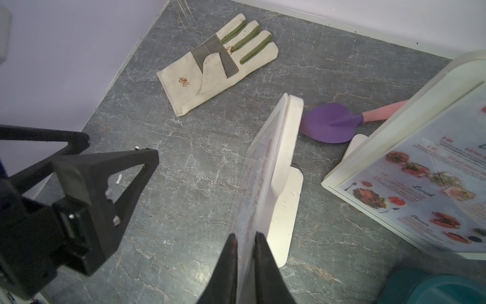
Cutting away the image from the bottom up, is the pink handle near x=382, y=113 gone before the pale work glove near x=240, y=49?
Yes
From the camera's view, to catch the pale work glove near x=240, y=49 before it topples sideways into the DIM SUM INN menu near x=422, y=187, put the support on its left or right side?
Right
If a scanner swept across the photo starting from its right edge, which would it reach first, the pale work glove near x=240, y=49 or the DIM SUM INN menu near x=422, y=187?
The DIM SUM INN menu
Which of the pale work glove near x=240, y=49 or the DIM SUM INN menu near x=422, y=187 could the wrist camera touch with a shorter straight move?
The DIM SUM INN menu
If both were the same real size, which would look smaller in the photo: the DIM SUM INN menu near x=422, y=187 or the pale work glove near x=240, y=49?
The pale work glove
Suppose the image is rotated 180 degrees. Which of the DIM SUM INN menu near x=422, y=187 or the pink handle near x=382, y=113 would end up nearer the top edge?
The DIM SUM INN menu
